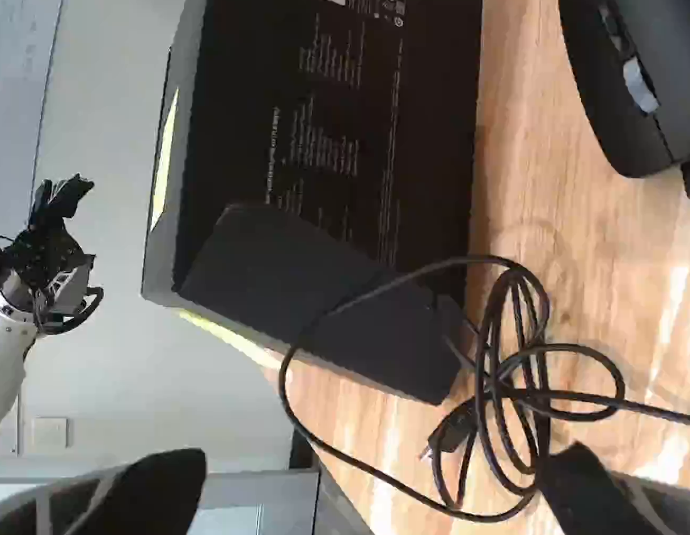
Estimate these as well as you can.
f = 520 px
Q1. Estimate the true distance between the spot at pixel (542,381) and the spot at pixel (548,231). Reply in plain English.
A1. The segment joining the spot at pixel (542,381) and the spot at pixel (548,231) has a length of 6.9 cm.

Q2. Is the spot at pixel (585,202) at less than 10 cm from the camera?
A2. No.

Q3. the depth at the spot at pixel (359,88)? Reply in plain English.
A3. From the viewpoint of this photo, the spot at pixel (359,88) is 26.3 cm away.

